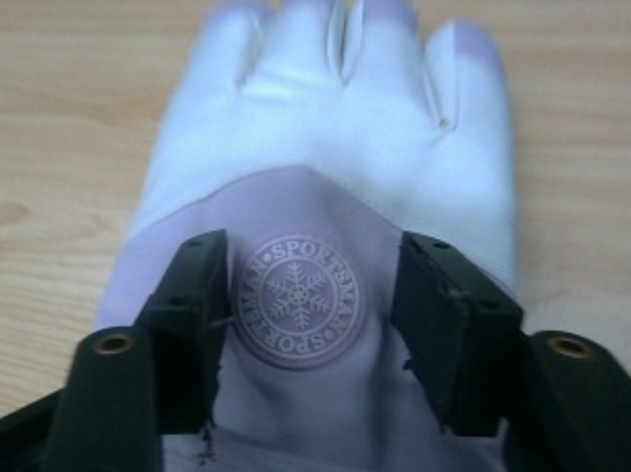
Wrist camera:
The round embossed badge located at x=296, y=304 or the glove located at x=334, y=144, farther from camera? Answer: The glove.
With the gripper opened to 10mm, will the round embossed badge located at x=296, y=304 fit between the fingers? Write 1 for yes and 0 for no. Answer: 0
